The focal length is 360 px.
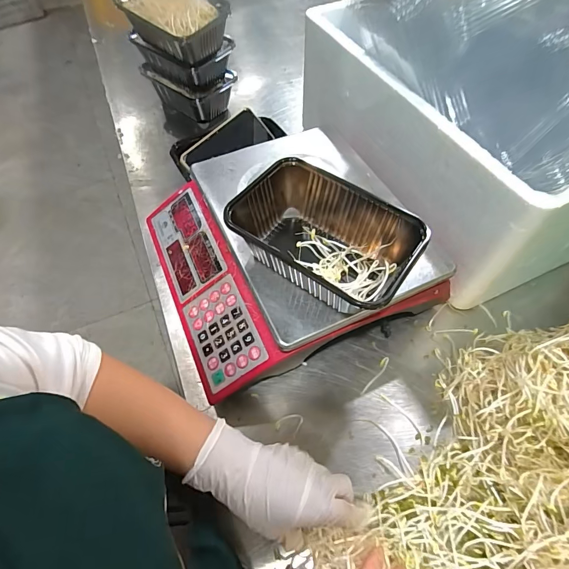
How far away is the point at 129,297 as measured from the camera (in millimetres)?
1528

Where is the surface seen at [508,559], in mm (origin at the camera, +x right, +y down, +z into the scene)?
(206, 253, 334)

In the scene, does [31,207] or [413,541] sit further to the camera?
[31,207]

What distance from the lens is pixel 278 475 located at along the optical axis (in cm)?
31.3

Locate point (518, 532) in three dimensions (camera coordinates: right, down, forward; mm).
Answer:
(223, 236, 345)

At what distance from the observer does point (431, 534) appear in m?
0.35

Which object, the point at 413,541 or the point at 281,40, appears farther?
the point at 281,40

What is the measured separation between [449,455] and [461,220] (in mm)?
258

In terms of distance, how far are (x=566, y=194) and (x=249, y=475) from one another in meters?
0.38

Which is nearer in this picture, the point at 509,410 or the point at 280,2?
the point at 509,410

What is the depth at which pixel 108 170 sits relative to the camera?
2.01m

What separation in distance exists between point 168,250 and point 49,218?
5.758 feet

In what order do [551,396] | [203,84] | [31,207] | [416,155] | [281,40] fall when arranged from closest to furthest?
[551,396] → [416,155] → [203,84] → [281,40] → [31,207]

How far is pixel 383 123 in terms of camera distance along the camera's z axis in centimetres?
49.4

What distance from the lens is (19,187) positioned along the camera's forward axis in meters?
1.98

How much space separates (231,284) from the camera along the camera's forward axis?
1.426ft

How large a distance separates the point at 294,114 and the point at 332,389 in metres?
0.58

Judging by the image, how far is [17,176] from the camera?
79.25 inches

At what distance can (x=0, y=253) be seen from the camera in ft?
5.49

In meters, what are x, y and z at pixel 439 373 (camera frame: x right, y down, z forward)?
(0.187, 0.107, 0.439)

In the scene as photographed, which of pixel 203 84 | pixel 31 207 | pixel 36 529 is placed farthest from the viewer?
pixel 31 207

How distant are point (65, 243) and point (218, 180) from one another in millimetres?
1589

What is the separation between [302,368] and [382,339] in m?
0.11
